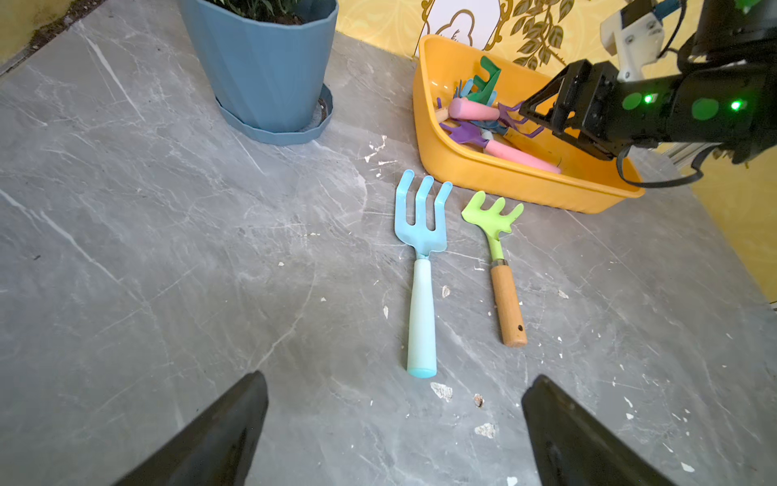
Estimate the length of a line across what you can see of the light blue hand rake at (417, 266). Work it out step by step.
True span ≈ 20.4 cm
Edges: (408, 372), (425, 177)
Apparent span = sqrt((425 - 408)^2 + (372 - 177)^2) = 196 px
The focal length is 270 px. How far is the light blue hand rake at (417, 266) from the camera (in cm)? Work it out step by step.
Depth = focal length * true span / apparent span = 270 * 20.4 / 196 = 28.1 cm
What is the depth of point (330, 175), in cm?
32.0
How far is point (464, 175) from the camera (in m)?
0.346
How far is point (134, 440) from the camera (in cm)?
17.1
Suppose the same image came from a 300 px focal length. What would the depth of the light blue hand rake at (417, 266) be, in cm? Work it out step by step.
Depth = focal length * true span / apparent span = 300 * 20.4 / 196 = 31.2 cm
